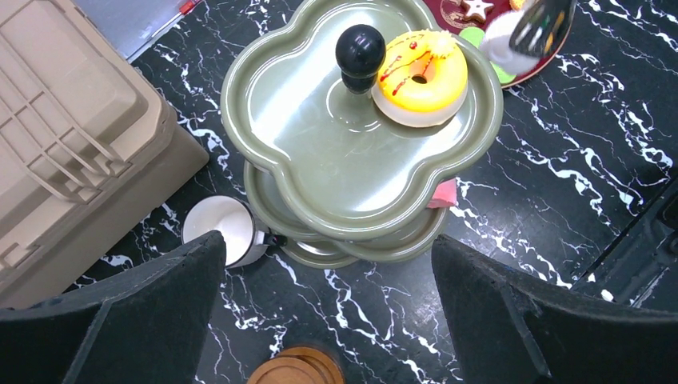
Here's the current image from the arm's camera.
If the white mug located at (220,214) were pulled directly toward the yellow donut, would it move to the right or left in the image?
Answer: Right.
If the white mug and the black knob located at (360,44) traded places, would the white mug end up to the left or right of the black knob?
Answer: Right.
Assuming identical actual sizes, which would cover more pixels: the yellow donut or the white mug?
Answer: The yellow donut.
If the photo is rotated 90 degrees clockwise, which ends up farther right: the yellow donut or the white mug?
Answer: The yellow donut.
